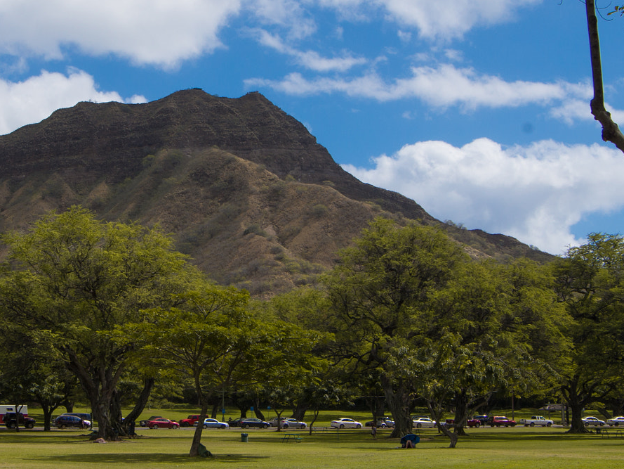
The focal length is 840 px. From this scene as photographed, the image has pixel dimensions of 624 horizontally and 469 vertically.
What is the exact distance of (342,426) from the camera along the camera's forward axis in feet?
231

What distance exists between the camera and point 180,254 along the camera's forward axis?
1736 inches

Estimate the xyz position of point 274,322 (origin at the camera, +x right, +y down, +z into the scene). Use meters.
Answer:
(-1.65, 3.56, 35.47)

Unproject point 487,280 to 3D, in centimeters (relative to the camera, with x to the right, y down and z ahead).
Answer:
(986, 251, 5143)

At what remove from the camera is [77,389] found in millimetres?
63140

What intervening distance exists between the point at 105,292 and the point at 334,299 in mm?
14096

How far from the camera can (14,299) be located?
43.3 metres

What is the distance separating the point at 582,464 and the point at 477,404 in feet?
77.9

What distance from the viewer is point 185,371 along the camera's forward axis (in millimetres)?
34916

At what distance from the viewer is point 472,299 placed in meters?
50.9

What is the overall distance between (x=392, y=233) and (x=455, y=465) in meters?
25.4

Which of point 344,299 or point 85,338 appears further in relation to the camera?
point 344,299

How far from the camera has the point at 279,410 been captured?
7433cm

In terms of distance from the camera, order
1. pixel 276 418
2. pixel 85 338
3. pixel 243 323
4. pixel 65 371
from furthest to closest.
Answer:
1. pixel 276 418
2. pixel 65 371
3. pixel 85 338
4. pixel 243 323

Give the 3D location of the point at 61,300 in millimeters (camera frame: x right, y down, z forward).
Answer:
(-13092, 3470, 43105)

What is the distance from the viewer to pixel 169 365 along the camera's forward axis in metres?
34.4

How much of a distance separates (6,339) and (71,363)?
3805mm

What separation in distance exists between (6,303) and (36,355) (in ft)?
10.6

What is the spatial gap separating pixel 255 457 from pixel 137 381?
21739 millimetres

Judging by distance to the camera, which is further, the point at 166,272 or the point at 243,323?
the point at 166,272

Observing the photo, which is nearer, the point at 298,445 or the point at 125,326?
the point at 125,326

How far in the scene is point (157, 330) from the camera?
106 feet

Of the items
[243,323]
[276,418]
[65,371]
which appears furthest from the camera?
[276,418]
